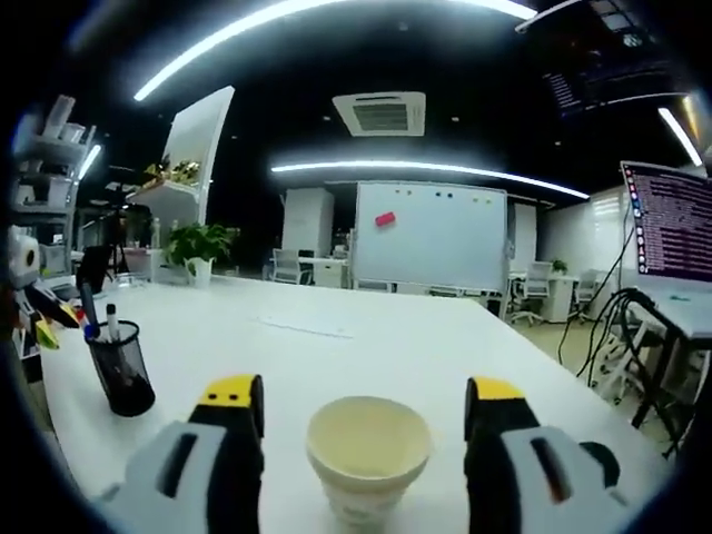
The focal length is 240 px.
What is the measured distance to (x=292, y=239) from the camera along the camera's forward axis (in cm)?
595.0

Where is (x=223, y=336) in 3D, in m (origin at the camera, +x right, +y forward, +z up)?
(-0.312, 0.427, -0.151)

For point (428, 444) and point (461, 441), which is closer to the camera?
point (428, 444)

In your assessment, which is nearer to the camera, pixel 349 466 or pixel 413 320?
pixel 349 466

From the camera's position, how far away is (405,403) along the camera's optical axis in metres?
0.274

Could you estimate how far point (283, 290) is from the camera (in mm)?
1027

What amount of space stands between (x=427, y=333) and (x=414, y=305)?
33.4 cm

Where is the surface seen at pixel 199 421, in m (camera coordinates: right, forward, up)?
(-0.064, 0.058, -0.059)

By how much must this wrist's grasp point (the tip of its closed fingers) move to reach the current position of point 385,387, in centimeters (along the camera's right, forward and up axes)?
(1.8, 18.6, -12.3)

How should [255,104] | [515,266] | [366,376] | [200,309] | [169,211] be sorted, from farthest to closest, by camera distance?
[515,266], [255,104], [169,211], [200,309], [366,376]

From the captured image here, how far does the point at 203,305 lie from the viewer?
0.632m

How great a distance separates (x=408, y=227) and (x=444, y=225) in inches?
8.00

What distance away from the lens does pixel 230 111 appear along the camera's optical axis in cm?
223.0

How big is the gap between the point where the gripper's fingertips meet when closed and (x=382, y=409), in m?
0.035

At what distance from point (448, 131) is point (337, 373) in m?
3.452

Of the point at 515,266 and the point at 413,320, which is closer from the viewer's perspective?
the point at 413,320

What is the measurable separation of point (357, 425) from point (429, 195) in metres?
1.301

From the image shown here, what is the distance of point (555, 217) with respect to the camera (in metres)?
4.609

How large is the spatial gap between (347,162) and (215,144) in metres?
3.256

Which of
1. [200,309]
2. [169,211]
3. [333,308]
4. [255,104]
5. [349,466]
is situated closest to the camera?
[349,466]

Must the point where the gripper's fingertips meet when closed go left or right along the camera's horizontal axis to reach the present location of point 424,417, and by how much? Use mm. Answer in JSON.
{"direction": "right", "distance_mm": 61}

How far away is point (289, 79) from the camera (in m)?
1.817

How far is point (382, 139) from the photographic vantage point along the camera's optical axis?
10.817 ft

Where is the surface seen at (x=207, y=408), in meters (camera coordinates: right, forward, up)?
(-0.066, 0.067, -0.059)

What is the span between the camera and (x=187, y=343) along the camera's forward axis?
14.00 inches

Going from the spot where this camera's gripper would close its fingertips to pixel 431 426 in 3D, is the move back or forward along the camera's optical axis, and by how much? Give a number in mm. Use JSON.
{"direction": "forward", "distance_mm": 94}

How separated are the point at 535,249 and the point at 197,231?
6.853m
